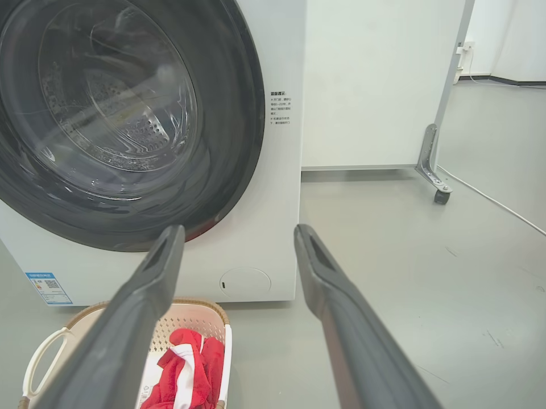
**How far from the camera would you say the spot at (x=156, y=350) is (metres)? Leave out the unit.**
0.491

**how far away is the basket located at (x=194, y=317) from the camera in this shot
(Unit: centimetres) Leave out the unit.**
47.0

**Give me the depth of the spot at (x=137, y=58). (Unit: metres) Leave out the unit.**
0.362

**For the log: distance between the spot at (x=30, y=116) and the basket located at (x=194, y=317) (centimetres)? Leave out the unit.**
41.1

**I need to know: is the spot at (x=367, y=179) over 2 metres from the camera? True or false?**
False

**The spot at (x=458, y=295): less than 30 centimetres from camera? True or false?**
False

